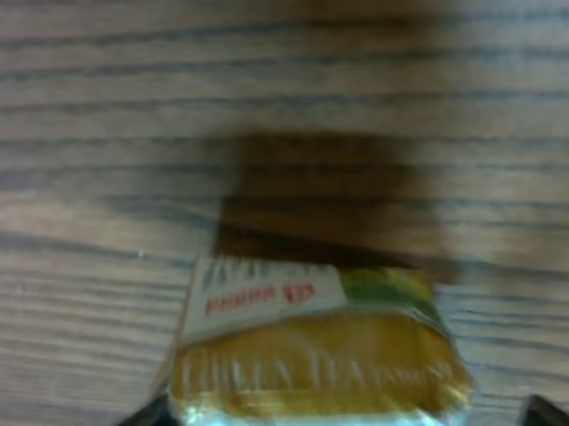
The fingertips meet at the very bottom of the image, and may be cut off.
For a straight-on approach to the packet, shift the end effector 0.00 m left and 0.02 m up.
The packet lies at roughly 0.08 m from the camera.
